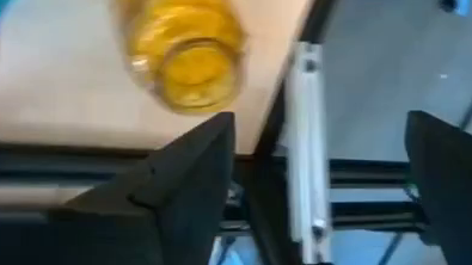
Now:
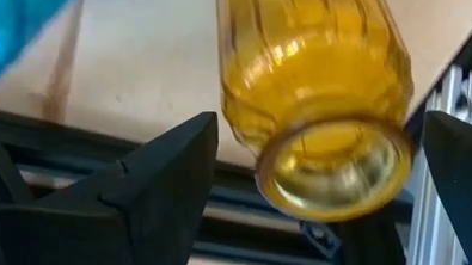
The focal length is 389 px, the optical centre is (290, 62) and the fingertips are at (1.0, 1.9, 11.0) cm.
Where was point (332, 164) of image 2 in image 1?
[203, 89]
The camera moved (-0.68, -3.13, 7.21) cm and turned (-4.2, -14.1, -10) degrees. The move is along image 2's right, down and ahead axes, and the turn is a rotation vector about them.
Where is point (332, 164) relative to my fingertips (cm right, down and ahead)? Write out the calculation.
Same point in image 1: (203, 89)
Lens distortion: small
Without the rotation = (203, 89) rotated by (4.2, 14.1, 10) degrees = (299, 53)
Disparity in y = 53 - 164 = -111 px
Pixels from centre = 53 - 62 = -9 px
Depth = (focal length * move down - pixels from centre * move ahead) / disparity = (389 * (-3.13) - (-9) * 7.21) / (-111) = (-1217.57 - (-64.89)) / (-111) = -1152.68 / (-111) = 10.4 cm
Right of the camera = (x - centre x) * depth / focal length = (332 - 290) * 10.4 / 389 = 1.1 cm
Down from the camera = (y - centre y) * depth / focal length = (164 - 62) * 10.4 / 389 = 2.7 cm
From the fingertips = (right, down, depth) - fingertips = (1.1, 2.7, 10.4) - (1.0, 1.9, 11.0) = (0.1, 0.8, -0.6) cm
If I closed now, would that point be between the fingertips? yes
